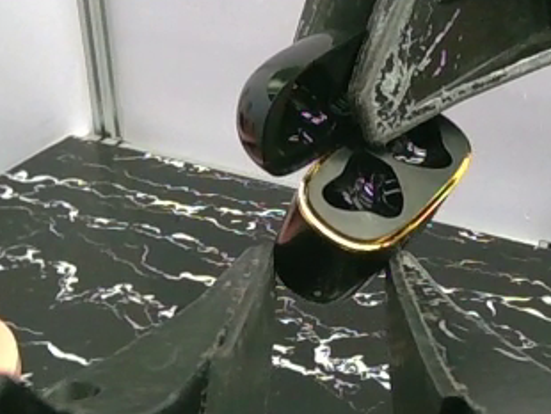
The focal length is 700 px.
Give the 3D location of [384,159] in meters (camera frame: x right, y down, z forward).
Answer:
(0.023, -0.010, 0.143)

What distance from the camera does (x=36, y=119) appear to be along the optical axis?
37.06 inches

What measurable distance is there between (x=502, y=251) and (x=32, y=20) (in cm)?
63.7

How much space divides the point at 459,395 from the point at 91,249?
722mm

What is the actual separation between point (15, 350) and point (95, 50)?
0.514 meters

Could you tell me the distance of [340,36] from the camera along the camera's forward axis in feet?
0.482

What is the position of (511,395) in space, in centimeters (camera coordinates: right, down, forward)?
(2.5, 2.0, 7.3)

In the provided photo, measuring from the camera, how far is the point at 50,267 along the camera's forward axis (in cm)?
73.5

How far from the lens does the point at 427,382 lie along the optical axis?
0.087 meters

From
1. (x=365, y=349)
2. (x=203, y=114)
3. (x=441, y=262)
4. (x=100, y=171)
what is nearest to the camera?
(x=365, y=349)

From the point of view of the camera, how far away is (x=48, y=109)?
957mm

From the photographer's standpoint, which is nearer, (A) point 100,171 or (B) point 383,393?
(B) point 383,393

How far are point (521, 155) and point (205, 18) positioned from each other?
0.434 meters

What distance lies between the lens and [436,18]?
0.149 meters

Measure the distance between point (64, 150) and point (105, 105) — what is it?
0.100 meters

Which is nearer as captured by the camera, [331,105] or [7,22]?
[331,105]

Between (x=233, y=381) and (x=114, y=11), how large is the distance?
0.929 metres

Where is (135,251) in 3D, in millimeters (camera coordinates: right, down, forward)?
(-147, 47, 758)

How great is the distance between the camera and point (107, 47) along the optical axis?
98.1 cm

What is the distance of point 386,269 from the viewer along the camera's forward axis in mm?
145

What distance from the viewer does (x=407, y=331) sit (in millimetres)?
108

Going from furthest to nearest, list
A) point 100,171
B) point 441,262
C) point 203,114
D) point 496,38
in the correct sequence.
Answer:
1. point 203,114
2. point 100,171
3. point 441,262
4. point 496,38

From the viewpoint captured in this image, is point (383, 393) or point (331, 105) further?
point (383, 393)
